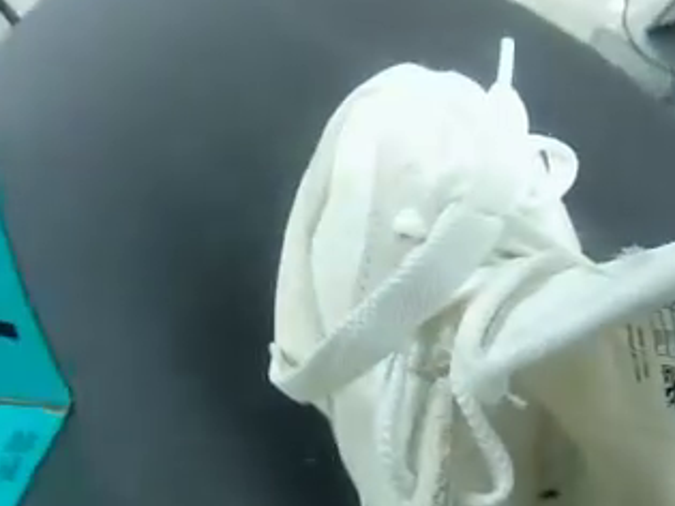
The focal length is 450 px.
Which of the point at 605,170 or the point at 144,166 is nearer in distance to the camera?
the point at 605,170

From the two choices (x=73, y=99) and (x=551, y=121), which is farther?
(x=73, y=99)

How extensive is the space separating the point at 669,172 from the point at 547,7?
1390mm

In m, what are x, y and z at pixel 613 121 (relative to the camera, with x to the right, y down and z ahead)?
(0.154, -0.086, 0.222)

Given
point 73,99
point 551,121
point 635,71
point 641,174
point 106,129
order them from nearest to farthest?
point 641,174 < point 551,121 < point 106,129 < point 73,99 < point 635,71

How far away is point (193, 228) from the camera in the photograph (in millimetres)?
254

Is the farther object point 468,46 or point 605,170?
point 468,46

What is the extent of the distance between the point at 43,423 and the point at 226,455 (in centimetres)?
12.7

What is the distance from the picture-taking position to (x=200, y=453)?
0.209 m

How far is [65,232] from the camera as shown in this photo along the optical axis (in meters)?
0.286

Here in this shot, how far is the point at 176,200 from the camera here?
0.265m

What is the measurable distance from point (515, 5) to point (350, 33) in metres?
0.115

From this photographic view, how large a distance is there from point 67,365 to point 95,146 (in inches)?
6.34

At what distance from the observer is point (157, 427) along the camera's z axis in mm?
219

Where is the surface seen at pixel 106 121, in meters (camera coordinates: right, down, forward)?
(-0.183, -0.111, 0.315)

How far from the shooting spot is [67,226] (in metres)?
0.287

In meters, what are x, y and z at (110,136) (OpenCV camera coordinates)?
(-0.172, -0.095, 0.306)

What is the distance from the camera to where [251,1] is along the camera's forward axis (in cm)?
32.5

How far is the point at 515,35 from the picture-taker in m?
0.258

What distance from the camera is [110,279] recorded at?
25.9 centimetres

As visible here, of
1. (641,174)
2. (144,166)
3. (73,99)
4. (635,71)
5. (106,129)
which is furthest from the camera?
(635,71)

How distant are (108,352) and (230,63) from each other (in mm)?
206

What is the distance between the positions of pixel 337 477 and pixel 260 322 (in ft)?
0.277
